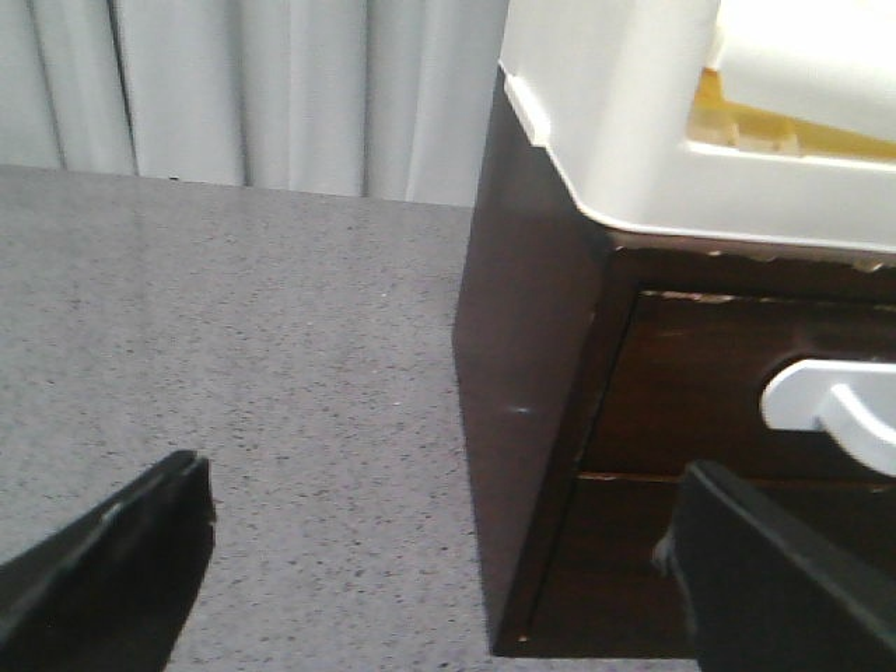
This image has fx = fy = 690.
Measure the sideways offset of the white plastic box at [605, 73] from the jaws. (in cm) 5.1cm right
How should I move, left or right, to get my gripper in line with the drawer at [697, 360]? right
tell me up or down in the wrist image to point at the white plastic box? up
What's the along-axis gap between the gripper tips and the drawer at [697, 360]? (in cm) 11.4cm
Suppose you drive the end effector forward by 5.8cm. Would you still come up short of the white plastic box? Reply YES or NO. YES
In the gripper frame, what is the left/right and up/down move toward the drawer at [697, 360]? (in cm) 8.6cm right, 2.7cm down
